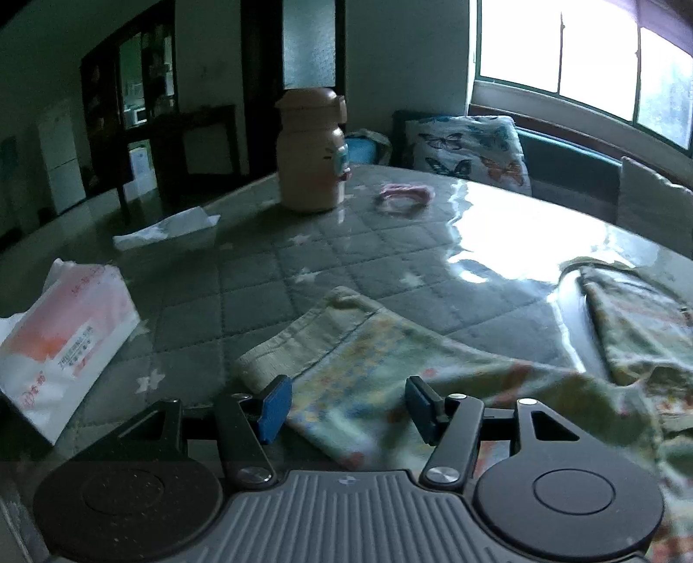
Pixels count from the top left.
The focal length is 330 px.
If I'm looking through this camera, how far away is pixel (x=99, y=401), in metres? Roughly 0.157 metres.
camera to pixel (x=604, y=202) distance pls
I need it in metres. About 1.372 metres from the camera.
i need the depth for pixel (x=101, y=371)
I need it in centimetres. Roughly 17.5 centimetres from the viewpoint.
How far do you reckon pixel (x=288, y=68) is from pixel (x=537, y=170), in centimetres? roughly 206.6 centimetres
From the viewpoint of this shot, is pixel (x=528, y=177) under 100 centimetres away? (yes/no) No
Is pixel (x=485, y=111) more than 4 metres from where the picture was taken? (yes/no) No
